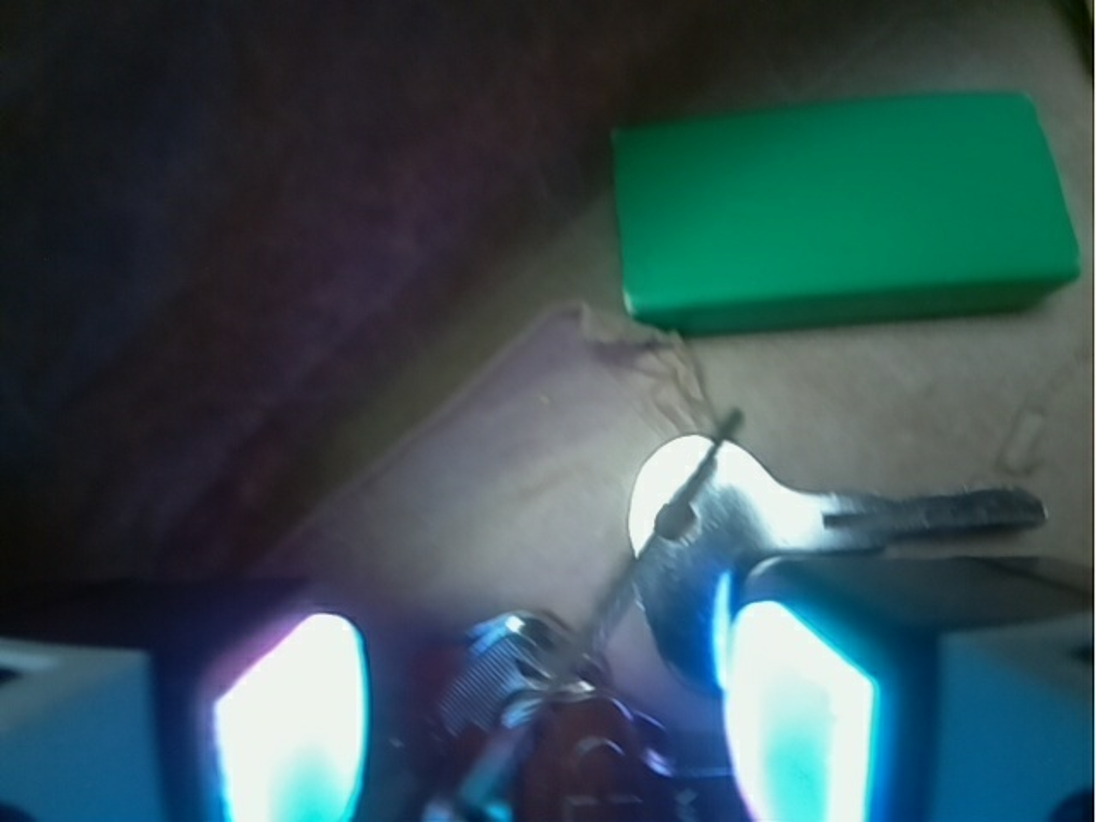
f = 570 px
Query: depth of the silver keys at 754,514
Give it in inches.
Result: Roughly 3.0 in
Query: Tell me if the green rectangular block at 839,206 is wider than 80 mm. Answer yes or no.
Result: No
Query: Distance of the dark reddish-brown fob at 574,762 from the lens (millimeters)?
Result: Roughly 72 mm
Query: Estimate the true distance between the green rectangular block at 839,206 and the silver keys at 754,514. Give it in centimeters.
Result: Roughly 4.3 cm
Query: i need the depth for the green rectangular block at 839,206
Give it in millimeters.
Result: Roughly 73 mm
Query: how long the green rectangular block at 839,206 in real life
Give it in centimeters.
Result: Roughly 6.0 cm
